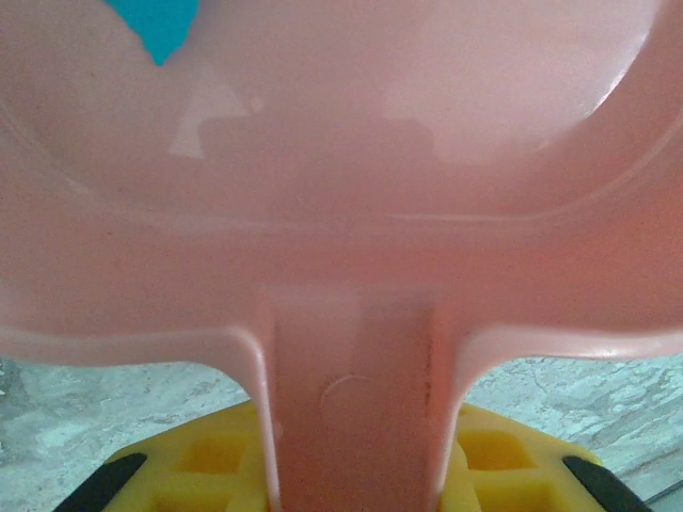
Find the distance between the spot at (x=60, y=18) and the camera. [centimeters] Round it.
About 7 cm.
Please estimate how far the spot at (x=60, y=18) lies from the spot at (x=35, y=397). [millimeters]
About 104 mm.
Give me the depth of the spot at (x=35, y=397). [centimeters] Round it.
About 12 cm.
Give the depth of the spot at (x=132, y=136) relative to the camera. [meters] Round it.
About 0.08 m.
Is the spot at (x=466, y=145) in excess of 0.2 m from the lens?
No.
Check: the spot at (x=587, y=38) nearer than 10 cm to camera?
Yes.
